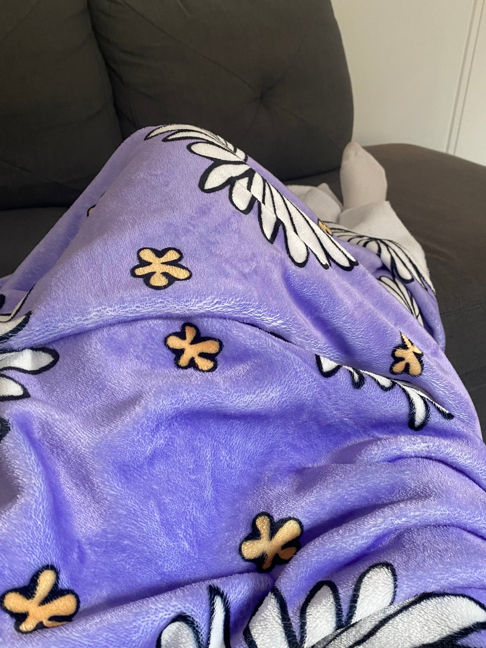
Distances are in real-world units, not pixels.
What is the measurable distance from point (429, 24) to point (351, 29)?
286mm

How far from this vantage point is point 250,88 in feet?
3.94

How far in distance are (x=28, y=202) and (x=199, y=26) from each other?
51 centimetres

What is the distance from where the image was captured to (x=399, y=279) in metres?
0.77

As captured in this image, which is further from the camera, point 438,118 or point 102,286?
point 438,118

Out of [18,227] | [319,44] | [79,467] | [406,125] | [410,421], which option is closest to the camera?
[79,467]

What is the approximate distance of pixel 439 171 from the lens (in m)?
1.33

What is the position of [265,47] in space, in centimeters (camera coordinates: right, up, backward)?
(5, 60, -119)

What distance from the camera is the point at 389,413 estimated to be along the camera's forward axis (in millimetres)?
500

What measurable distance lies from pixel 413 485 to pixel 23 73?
100 cm

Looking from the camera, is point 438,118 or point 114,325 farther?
point 438,118

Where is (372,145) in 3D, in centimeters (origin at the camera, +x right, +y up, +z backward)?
(38, 53, -164)

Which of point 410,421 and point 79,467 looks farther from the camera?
point 410,421

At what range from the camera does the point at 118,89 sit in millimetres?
1158

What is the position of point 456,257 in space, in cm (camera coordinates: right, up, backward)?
(36, 11, -95)

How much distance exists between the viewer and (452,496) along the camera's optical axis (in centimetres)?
43

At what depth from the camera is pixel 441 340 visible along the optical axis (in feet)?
2.64

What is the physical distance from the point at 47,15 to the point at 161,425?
3.11 feet

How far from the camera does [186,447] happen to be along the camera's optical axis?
453 millimetres

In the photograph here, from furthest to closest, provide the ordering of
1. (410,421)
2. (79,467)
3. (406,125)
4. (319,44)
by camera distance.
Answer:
(406,125) → (319,44) → (410,421) → (79,467)

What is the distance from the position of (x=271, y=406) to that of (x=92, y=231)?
254 millimetres

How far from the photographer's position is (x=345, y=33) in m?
1.63
